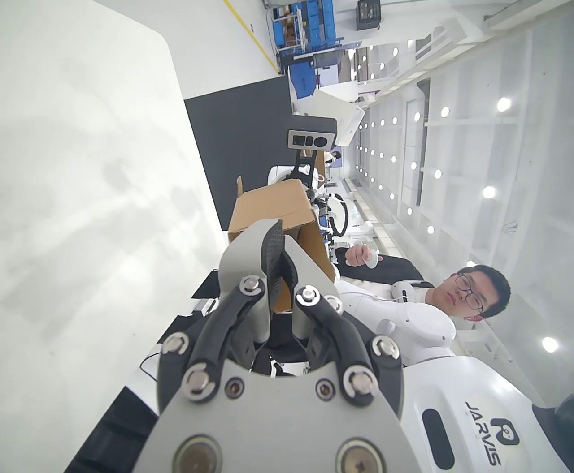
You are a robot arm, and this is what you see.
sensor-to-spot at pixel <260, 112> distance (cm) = 101.7
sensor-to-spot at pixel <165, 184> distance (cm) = 46.9
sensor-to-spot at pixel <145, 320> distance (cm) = 39.0
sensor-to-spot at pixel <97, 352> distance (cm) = 30.0
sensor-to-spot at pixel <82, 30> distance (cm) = 29.0
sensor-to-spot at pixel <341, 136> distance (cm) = 112.0
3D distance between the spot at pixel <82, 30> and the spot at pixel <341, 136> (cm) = 106.4
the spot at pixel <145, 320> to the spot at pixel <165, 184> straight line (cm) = 28.5
